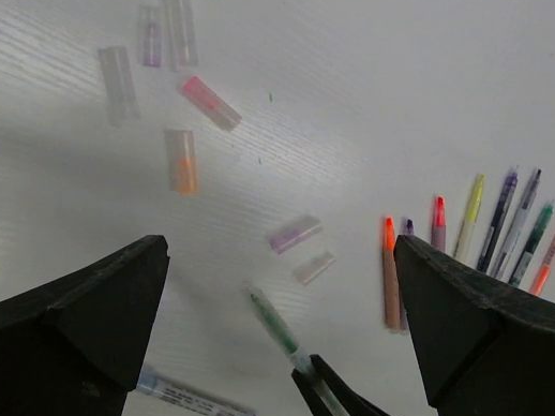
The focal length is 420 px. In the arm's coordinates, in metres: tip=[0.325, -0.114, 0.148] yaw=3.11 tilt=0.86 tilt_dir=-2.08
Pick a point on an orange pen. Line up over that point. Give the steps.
Orange pen: at (392, 302)
Going straight down, the gripper lands at: (189, 194)
Error right in the picture ≈ 0.171 m
Error up in the picture ≈ -0.109 m
Picture right, in the arm's axes = (cos(yaw), sin(yaw)) = (cos(3.11), sin(3.11)) = (-1.000, 0.032)
Picture up, in the arm's axes = (-sin(yaw), cos(yaw)) = (-0.032, -1.000)
Move = error right × picture right + error up × picture up = 0.171 × (-1.000, 0.032) + (-0.109) × (-0.032, -1.000) = (-0.168, 0.114) m
Target = tip + move = (0.325, -0.114) + (-0.168, 0.114) = (0.157, 0.000) m
Distance to move = √((-0.168)² + 0.114²) = 0.203 m
Lined up before the move (within 0.02 m)? 0.203 ≥ 0.02, so no
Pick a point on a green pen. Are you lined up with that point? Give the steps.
Green pen: at (544, 217)
Going straight down, the gripper lands at: (189, 194)
Error right in the picture ≈ 0.375 m
Error up in the picture ≈ -0.052 m
Picture right, in the arm's axes = (cos(yaw), sin(yaw)) = (cos(3.11), sin(3.11)) = (-1.000, 0.032)
Picture up, in the arm's axes = (-sin(yaw), cos(yaw)) = (-0.032, -1.000)
Move = error right × picture right + error up × picture up = 0.375 × (-1.000, 0.032) + (-0.052) × (-0.032, -1.000) = (-0.373, 0.064) m
Target = tip + move = (0.325, -0.114) + (-0.373, 0.064) = (-0.048, -0.050) m
Distance to move = √((-0.373)² + 0.064²) = 0.378 m
Lined up (within 0.02 m)? 0.378 ≥ 0.02, so no
